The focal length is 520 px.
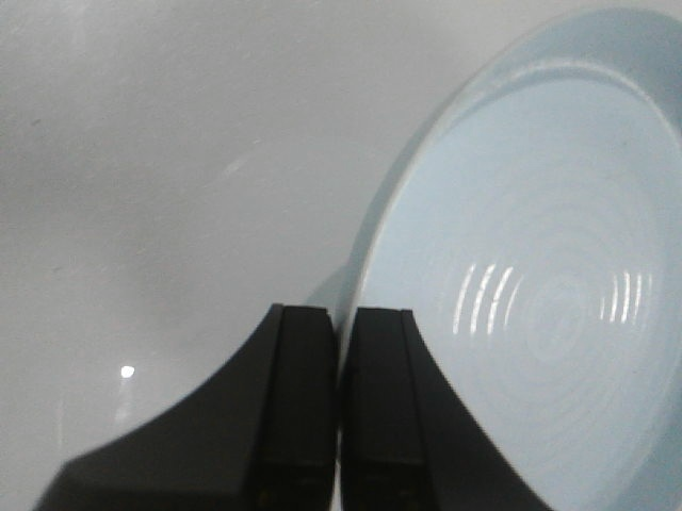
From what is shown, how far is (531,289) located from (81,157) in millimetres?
161

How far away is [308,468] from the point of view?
71 mm

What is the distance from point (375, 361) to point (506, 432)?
0.099 metres

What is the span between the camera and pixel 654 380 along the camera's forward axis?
202 millimetres

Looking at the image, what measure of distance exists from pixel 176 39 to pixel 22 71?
0.054m

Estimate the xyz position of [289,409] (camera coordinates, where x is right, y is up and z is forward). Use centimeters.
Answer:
(-0.8, -2.8, 8.2)

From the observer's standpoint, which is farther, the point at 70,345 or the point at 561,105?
the point at 70,345

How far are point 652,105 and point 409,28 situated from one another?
0.115m

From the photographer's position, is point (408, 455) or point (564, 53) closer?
point (408, 455)

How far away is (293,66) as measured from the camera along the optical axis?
222 millimetres

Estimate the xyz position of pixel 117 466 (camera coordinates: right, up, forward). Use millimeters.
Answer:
(-27, -28, 64)

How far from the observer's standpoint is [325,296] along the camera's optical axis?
0.757 feet

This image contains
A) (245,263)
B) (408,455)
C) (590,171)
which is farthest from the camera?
(245,263)

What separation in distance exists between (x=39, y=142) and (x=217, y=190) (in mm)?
63

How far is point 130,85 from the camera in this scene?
19.4cm

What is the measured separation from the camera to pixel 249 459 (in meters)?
0.067

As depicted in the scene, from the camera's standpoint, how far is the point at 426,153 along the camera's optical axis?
143 millimetres

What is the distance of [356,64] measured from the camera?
9.27 inches

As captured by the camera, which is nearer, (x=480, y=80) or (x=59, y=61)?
(x=480, y=80)

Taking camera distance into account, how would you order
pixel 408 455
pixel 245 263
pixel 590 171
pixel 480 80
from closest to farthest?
pixel 408 455
pixel 480 80
pixel 590 171
pixel 245 263

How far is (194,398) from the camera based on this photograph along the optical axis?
8.0cm

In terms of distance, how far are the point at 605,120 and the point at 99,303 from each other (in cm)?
18.4

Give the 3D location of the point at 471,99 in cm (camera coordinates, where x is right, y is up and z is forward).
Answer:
(3.6, 3.7, 14.6)
